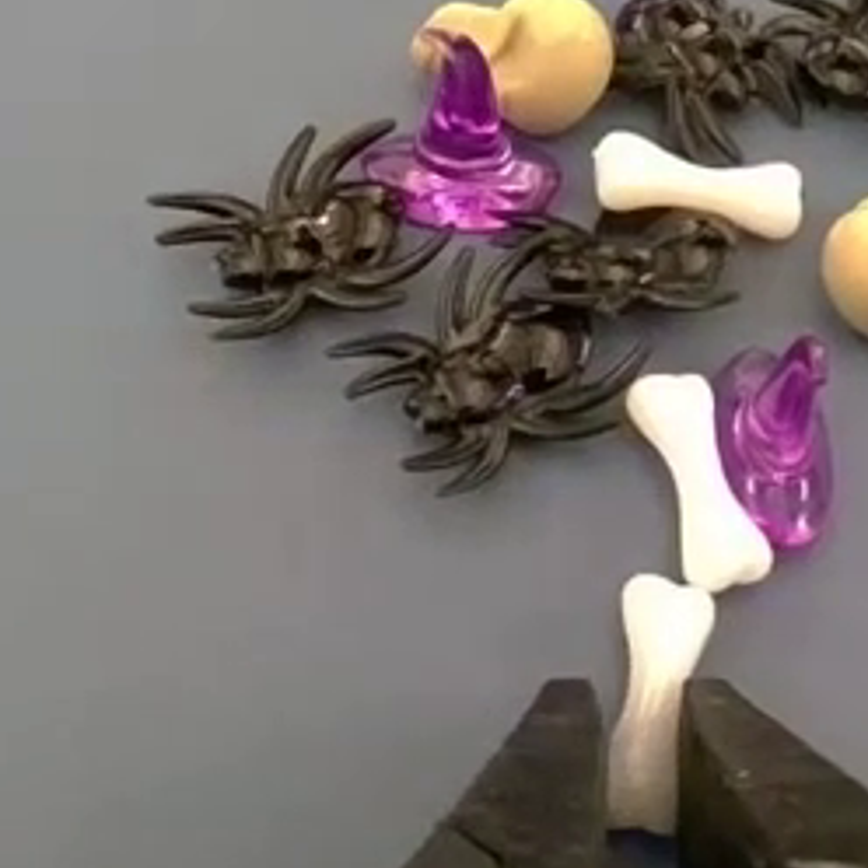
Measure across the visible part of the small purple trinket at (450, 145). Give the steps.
Actual size ≈ 1.5 cm
Opposite edges: (387, 187), (498, 114)
Size in pixels = sqrt((498 - 387)^2 + (187 - 114)^2) = 133 px
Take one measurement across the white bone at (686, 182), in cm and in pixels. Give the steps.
Actual size ≈ 2.4 cm
Opposite edges: (597, 166), (800, 204)
Size in pixels = sqrt((800 - 597)^2 + (204 - 166)^2) = 207 px
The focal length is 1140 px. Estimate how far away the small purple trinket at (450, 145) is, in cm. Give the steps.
Depth = focal length * actual size / size in pixels = 1140 * 1.5 / 133 = 12.9 cm
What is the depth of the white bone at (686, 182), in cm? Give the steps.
Depth = focal length * actual size / size in pixels = 1140 * 2.4 / 207 = 13.2 cm
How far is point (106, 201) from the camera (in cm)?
13.4
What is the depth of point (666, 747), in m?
0.108
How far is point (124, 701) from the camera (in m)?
0.110
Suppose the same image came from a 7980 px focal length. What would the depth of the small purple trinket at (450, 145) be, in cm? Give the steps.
Depth = focal length * actual size / size in pixels = 7980 * 1.5 / 133 = 90.0 cm
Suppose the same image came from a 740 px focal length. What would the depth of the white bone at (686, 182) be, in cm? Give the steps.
Depth = focal length * actual size / size in pixels = 740 * 2.4 / 207 = 8.6 cm
